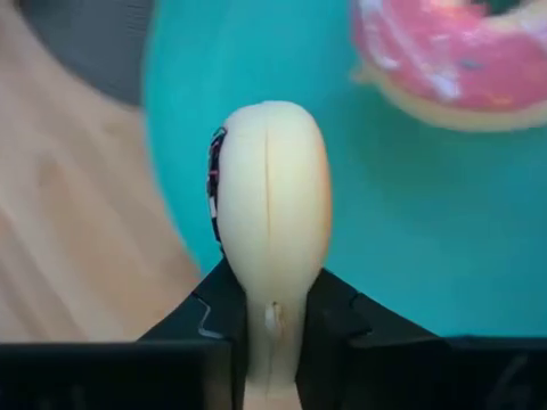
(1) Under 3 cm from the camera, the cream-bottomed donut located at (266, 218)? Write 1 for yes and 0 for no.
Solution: 0
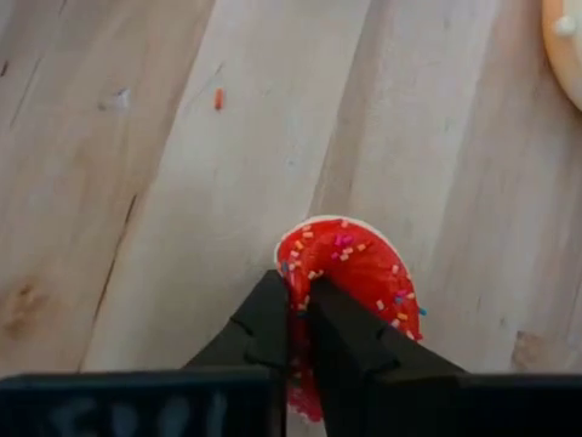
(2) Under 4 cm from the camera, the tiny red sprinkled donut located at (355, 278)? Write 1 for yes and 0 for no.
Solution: 0
